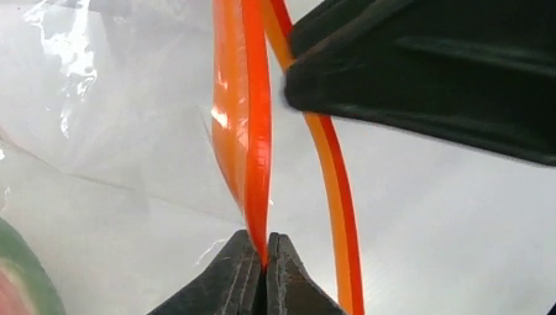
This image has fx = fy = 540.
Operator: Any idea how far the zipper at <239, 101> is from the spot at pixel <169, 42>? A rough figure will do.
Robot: Around 25 centimetres, point to point.
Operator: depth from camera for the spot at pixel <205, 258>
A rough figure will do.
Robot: Around 32 centimetres.
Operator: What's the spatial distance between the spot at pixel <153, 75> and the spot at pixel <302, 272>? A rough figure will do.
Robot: That's roughly 27 centimetres.
